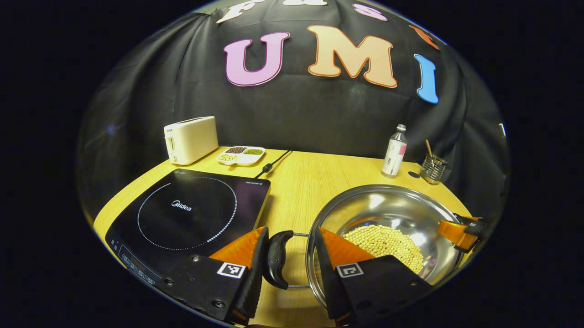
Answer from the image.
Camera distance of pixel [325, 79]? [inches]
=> roughly 15.9 in
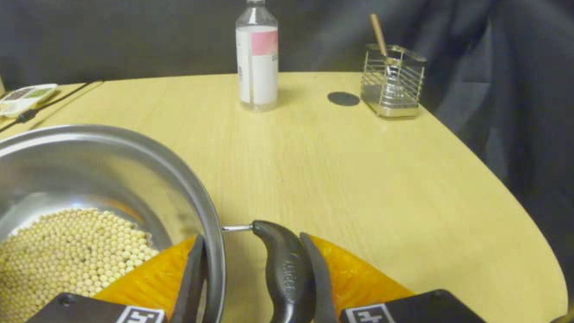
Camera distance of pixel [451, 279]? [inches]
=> roughly 7.1 in
